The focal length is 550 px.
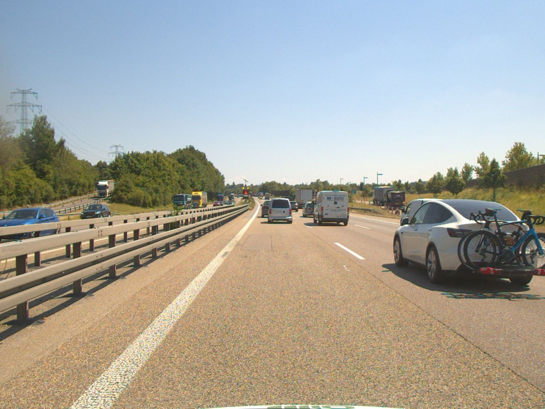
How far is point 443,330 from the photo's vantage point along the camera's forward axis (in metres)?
6.73

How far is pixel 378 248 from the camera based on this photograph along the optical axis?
739 inches

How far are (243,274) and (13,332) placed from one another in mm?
5887

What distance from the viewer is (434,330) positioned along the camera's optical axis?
6734 mm

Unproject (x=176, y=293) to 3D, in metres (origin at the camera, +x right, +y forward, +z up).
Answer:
(-1.61, 9.28, -1.43)

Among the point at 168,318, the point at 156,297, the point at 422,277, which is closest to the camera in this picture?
the point at 168,318

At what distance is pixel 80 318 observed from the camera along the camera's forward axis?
7.38m

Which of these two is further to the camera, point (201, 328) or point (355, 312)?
point (355, 312)

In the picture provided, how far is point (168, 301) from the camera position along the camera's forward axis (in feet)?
28.0

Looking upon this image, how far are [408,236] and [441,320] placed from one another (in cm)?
550

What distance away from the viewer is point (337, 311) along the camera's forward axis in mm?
7944

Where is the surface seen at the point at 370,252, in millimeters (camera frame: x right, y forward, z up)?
(3107, 17372, -1447)

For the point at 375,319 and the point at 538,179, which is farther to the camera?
the point at 538,179

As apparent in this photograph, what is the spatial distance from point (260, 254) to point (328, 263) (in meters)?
3.16

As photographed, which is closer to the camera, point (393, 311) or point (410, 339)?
point (410, 339)

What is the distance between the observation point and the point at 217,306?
26.7 feet

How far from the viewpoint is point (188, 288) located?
9.82 m

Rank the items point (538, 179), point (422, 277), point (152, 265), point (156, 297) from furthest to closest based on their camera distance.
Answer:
1. point (538, 179)
2. point (152, 265)
3. point (422, 277)
4. point (156, 297)

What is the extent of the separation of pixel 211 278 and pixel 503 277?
17.9 feet

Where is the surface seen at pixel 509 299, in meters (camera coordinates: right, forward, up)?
(3.87, 8.94, -1.49)

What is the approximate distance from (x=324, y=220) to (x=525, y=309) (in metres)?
28.3

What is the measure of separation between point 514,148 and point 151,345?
75.6 metres

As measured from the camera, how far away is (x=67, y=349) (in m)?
5.80
